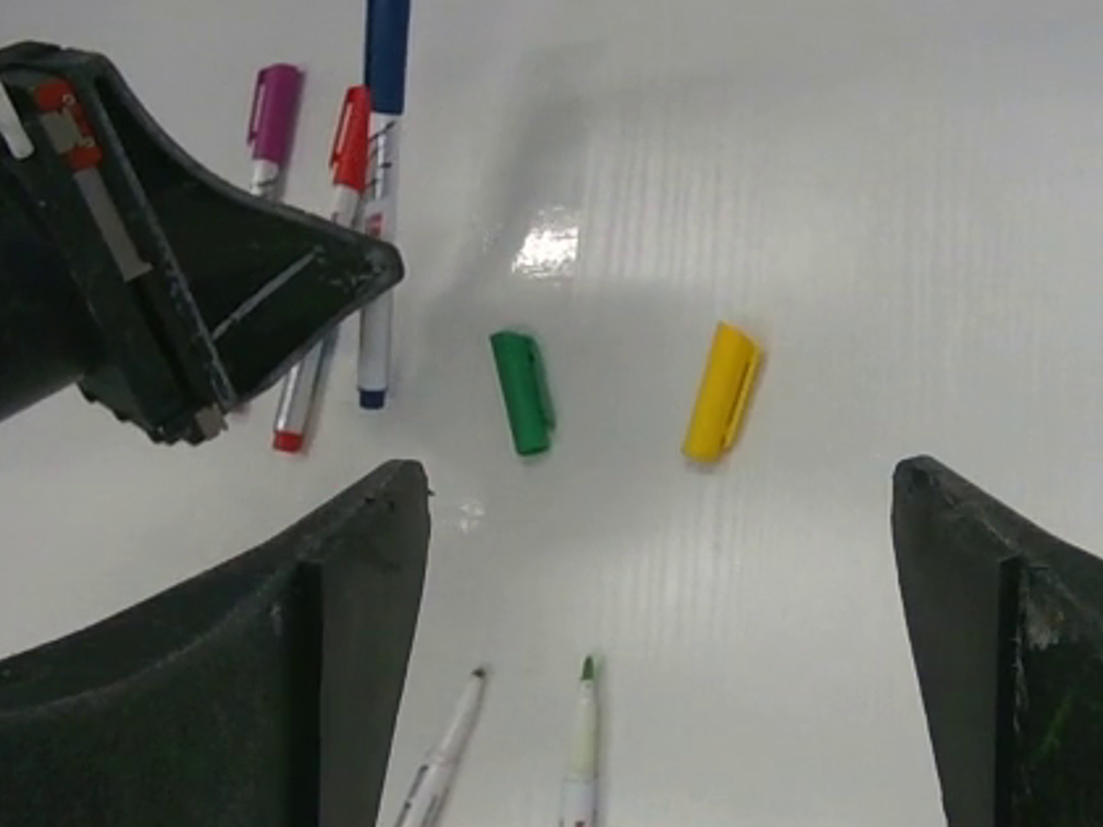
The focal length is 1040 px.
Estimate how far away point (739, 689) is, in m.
0.297
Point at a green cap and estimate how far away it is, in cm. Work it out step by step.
Location: (518, 355)
Edge pixels: (512, 331), (539, 452)
Span in the image = √((539 − 512)² + (452 − 331)²) = 124 px
True span ≈ 4.1 cm
Depth = focal length × true span / span in the image = 1040 × 4.1 / 124 = 34.4 cm
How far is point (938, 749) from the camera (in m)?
0.125
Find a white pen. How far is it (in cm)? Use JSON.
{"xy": [429, 788], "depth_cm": 32.8}
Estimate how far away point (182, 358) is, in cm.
26.2
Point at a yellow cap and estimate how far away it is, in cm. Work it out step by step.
Location: (734, 358)
Edge pixels: (702, 459), (742, 332)
Span in the image = √((742 − 702)² + (459 − 332)²) = 133 px
True span ≈ 4.0 cm
Depth = focal length × true span / span in the image = 1040 × 4.0 / 133 = 31.3 cm
